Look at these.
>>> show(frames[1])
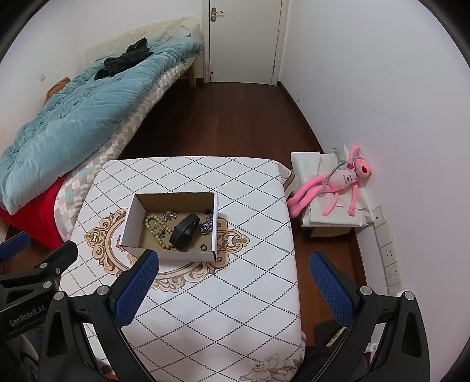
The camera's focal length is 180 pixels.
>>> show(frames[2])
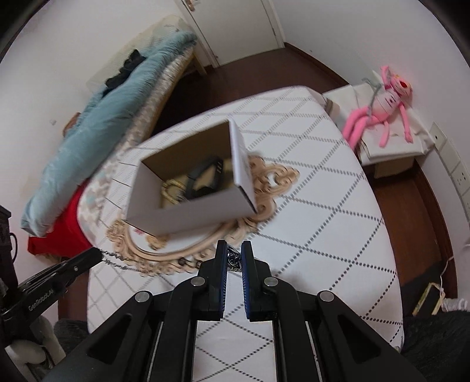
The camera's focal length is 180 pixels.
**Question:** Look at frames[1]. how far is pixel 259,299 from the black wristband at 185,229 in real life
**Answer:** 19.2 cm

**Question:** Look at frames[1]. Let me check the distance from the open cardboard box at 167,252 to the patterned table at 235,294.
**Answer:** 14.5 cm

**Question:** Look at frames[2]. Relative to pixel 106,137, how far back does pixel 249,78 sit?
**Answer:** 86.9 cm

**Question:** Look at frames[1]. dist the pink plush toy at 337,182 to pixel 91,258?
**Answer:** 94.2 cm

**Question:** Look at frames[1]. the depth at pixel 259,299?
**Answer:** 30.1 cm

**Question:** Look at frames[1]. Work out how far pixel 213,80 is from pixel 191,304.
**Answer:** 238.0 cm

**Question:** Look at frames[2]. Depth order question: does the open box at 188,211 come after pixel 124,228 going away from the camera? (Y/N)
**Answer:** N

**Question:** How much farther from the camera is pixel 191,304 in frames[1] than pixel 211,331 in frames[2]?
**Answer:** 11.2 cm

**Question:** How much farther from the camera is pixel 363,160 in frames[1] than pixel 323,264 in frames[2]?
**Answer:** 46.7 cm

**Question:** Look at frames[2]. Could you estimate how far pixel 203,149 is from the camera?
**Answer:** 27.9 cm

